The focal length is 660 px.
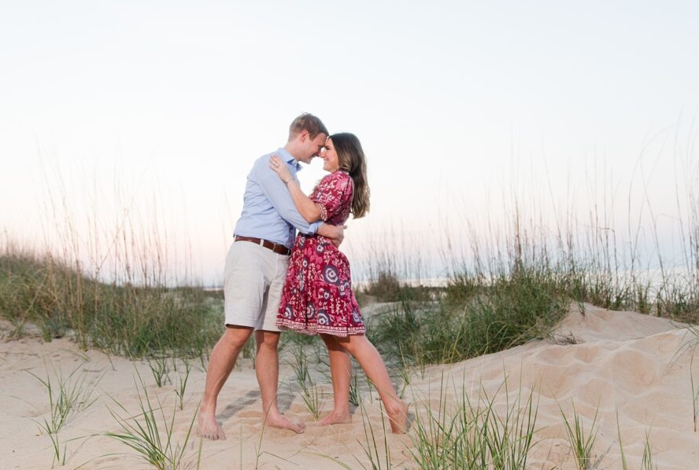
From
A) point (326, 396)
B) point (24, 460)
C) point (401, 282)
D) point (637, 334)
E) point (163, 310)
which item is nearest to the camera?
point (24, 460)

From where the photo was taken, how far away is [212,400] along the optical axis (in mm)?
3532

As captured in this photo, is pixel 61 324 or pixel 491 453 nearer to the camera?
pixel 491 453

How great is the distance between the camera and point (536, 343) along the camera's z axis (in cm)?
525

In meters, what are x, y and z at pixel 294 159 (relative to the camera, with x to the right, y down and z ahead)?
(-0.30, -0.42, 3.65)

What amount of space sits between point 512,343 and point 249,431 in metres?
2.55

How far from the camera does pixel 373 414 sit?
3767mm

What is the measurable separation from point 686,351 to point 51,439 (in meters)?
3.71

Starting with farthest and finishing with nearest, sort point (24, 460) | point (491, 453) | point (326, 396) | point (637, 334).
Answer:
1. point (637, 334)
2. point (326, 396)
3. point (24, 460)
4. point (491, 453)

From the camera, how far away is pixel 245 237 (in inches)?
141

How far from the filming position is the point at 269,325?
3.62 metres

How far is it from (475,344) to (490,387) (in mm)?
1036

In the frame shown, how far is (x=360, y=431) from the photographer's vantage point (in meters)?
3.45

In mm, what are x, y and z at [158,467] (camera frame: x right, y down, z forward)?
(-806, 982, 2800)

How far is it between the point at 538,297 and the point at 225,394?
9.12 feet

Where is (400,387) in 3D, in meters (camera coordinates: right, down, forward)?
(0.35, 1.05, 4.57)

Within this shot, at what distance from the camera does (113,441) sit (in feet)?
11.3

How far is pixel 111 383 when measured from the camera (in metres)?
5.16

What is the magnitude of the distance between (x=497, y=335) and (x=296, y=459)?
8.77 feet

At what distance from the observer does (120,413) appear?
426cm

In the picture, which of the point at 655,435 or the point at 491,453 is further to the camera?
the point at 655,435

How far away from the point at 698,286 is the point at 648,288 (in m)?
0.44

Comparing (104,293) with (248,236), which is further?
(104,293)
